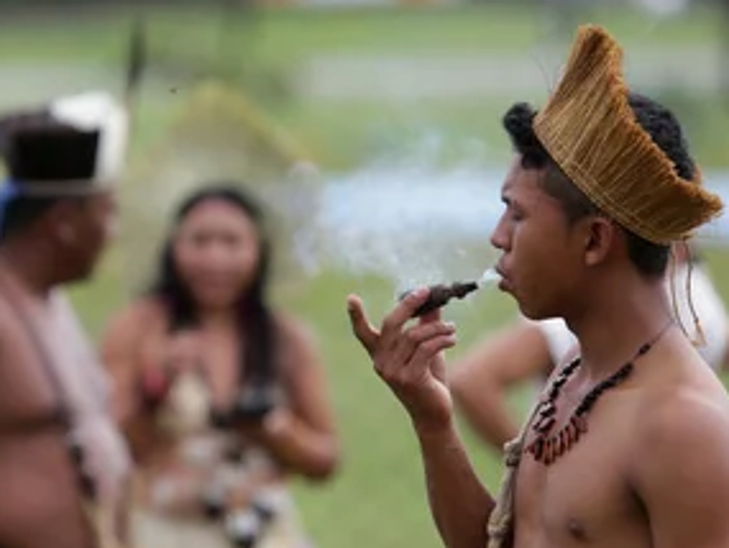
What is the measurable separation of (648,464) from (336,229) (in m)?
1.98

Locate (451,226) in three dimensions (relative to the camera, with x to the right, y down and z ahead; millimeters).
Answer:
(124, -68, 7538)

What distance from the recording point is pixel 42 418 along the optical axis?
10.2 m

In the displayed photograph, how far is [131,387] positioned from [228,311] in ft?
1.12

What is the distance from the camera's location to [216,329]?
40.8 feet

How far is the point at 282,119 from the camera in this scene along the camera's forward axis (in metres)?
44.5

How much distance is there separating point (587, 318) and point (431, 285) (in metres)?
0.22

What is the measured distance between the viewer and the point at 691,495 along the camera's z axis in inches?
256

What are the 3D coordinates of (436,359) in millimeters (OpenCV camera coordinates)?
(94, 113, 6940)

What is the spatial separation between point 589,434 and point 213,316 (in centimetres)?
573

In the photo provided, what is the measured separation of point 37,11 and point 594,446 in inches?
2792

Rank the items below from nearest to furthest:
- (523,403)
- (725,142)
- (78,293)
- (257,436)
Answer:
1. (257,436)
2. (523,403)
3. (78,293)
4. (725,142)

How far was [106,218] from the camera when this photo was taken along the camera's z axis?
34.7 feet

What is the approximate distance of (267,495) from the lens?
1242cm

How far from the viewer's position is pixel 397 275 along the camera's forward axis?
286 inches

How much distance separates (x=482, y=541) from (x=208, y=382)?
16.7 feet

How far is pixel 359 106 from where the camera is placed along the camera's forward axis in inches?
1882

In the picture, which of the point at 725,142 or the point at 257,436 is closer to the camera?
the point at 257,436

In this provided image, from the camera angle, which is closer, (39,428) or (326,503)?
(39,428)

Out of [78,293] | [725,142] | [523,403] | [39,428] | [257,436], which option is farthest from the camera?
[725,142]

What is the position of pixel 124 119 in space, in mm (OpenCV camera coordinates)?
(-508, -327, 11152)

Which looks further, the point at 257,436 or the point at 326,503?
the point at 326,503

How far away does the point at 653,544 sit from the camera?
21.6 ft
